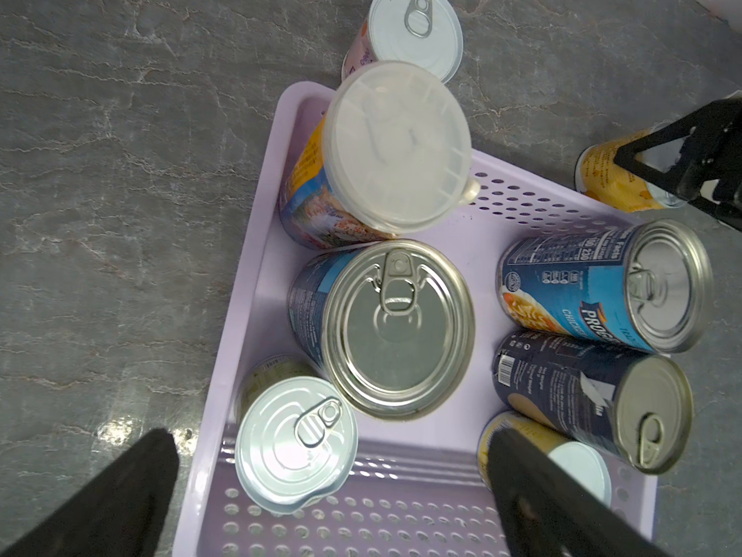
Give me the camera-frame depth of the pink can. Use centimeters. Roughly 23.4 centimetres.
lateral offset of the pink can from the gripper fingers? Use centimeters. Right: 6.1 centimetres.
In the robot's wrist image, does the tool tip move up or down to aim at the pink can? Up.
